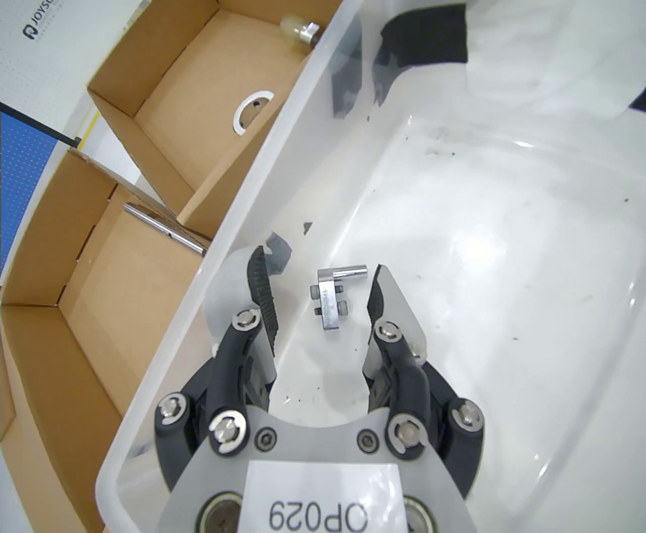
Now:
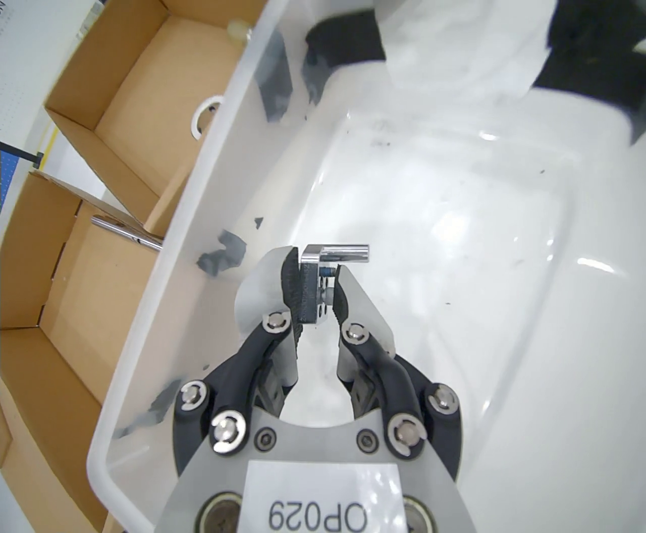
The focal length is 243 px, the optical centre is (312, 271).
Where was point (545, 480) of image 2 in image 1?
out of view
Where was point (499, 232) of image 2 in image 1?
[572, 264]
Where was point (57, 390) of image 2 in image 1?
[69, 377]
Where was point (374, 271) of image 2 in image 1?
[425, 291]
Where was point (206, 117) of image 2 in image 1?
[251, 112]
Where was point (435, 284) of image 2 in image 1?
[494, 315]
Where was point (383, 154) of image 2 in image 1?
[442, 164]
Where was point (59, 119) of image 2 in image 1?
[101, 102]
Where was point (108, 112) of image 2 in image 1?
[150, 100]
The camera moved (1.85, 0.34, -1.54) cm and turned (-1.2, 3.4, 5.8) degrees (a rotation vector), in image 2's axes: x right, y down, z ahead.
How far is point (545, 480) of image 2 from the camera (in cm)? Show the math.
Match in image 1: out of view, so can't triangulate
Depth ≈ 12.5 cm
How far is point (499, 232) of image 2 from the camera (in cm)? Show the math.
Match in image 1: (572, 264)
Lens distortion: too large to triangulate
Depth ≈ 15.2 cm
